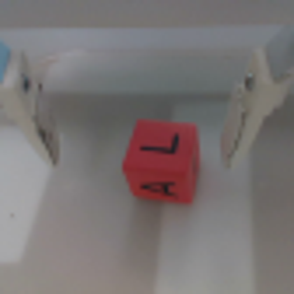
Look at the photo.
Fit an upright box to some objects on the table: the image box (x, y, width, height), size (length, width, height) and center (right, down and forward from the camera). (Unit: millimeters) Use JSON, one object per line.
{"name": "red letter cube", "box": [122, 119, 78, 84], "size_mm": [34, 32, 39], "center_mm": [11, 10, 204]}

